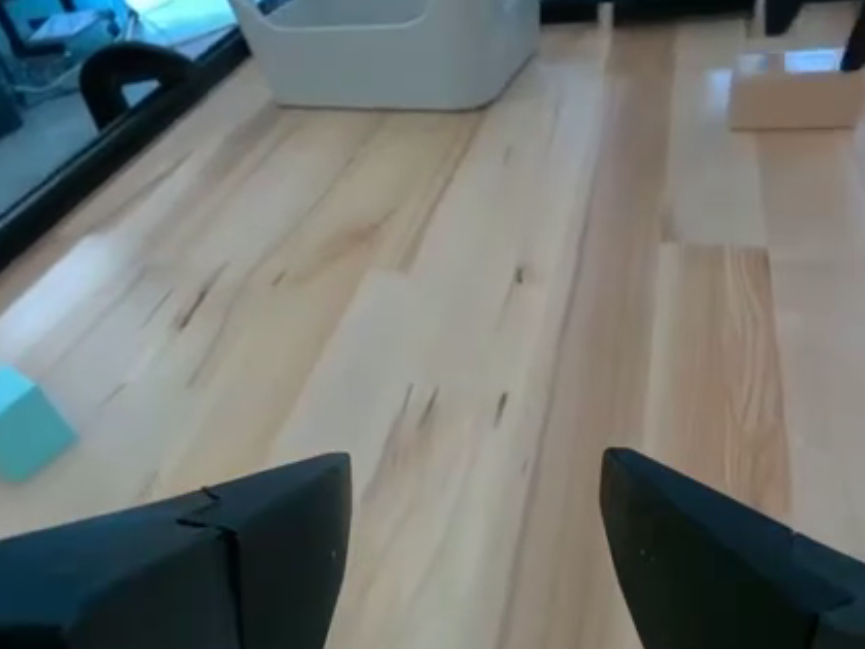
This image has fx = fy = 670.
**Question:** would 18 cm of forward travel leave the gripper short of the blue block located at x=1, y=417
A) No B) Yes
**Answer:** A

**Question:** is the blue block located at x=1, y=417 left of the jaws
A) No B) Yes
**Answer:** B

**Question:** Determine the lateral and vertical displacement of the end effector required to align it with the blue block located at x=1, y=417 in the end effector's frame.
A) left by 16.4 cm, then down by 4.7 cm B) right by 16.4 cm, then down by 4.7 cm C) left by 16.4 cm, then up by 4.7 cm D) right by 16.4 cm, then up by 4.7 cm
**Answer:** A

